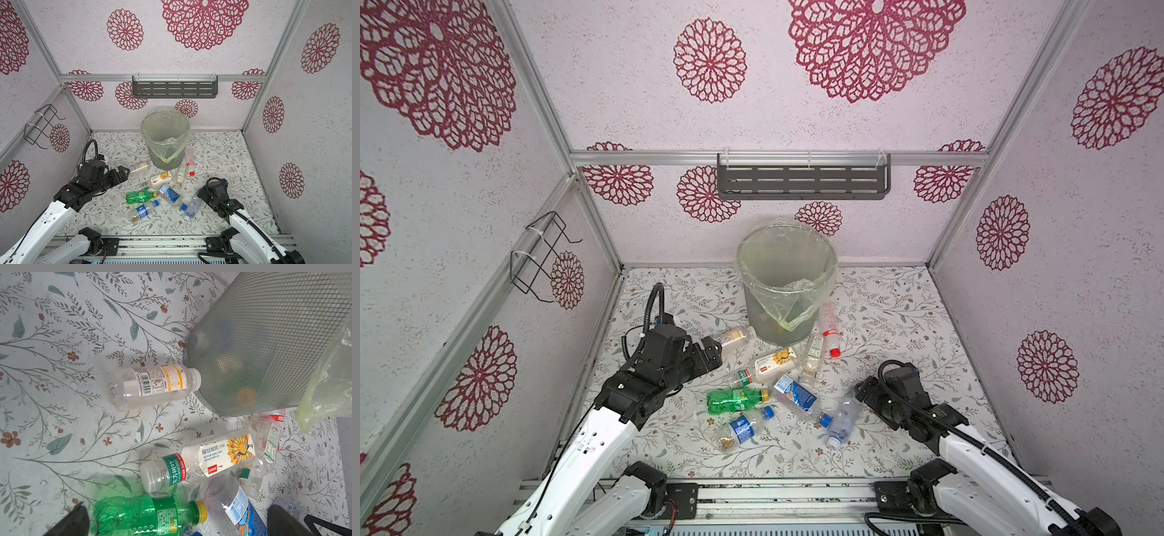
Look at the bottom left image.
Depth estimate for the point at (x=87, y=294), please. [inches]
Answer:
12.5
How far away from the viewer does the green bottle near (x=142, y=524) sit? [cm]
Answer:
22.4
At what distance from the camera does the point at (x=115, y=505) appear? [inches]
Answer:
9.0
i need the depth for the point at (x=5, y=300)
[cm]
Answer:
25.9
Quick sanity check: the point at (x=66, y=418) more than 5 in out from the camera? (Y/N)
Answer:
Y
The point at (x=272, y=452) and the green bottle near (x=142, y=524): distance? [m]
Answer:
0.271
